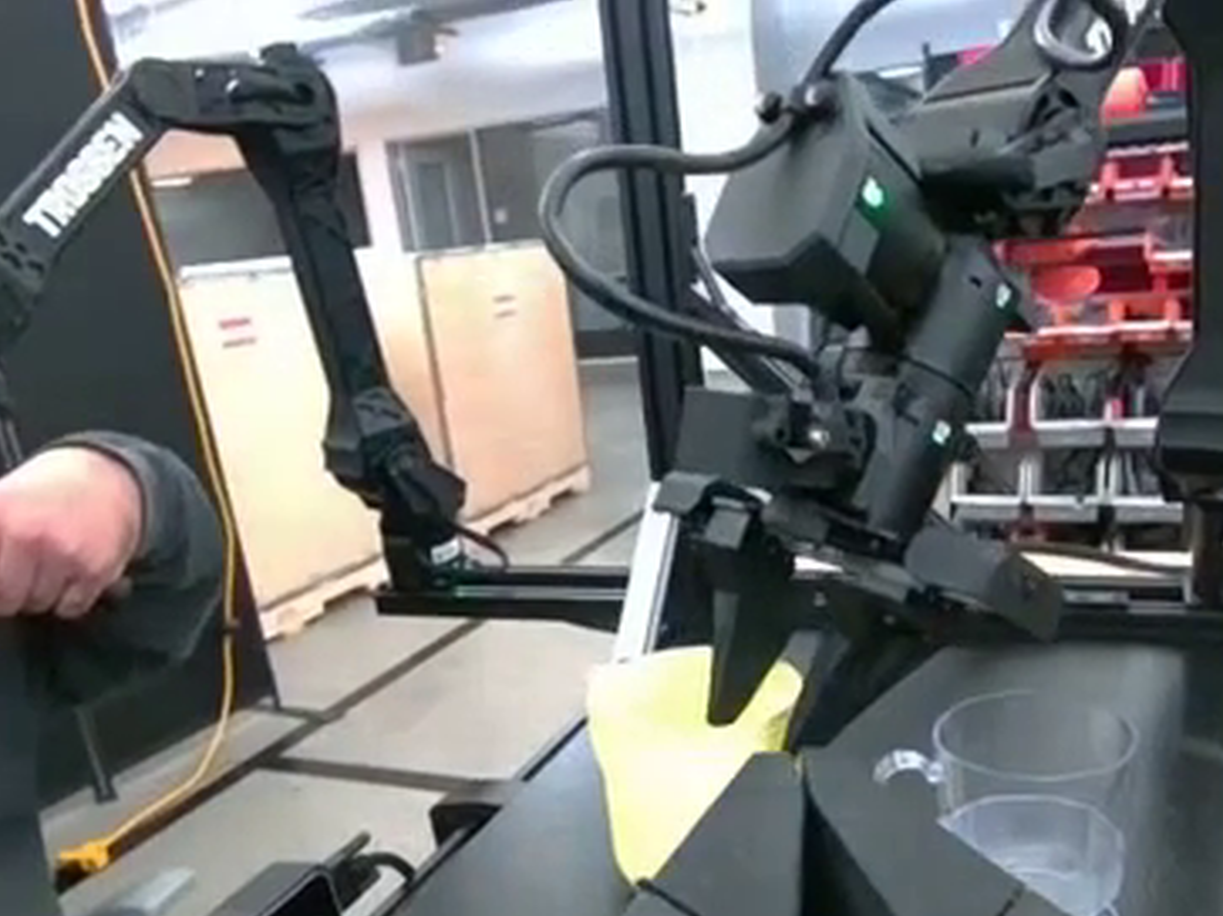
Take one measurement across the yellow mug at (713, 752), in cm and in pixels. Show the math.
Real size ≈ 7.2 cm
Edge pixels: (605, 775), (783, 739)
Size in the image = √((783 - 605)² + (775 - 739)²) = 182 px
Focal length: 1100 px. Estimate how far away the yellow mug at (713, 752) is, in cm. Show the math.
Distance = focal length · real size / size in the image = 1100 · 7.2 / 182 = 43.5 cm
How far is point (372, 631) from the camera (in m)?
3.51
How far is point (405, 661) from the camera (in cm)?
323.0
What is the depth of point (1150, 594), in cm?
70.7
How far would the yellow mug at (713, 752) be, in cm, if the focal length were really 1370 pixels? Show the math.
Distance = focal length · real size / size in the image = 1370 · 7.2 / 182 = 54.2 cm
